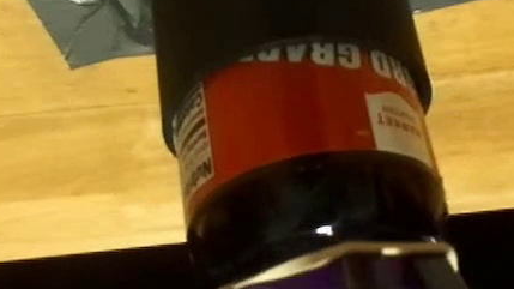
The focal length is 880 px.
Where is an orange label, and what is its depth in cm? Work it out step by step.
Position in the image: (306, 114)
Edges: (174, 141), (418, 99)
Span in the image = sqrt((418 - 174)^2 + (141 - 99)^2) = 248 px
Physical span: about 6.5 cm
Depth = focal length * physical span / span in the image = 880 * 6.5 / 248 = 23.1 cm
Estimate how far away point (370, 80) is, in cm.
22.3
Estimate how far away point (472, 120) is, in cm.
41.8
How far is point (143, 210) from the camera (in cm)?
46.5
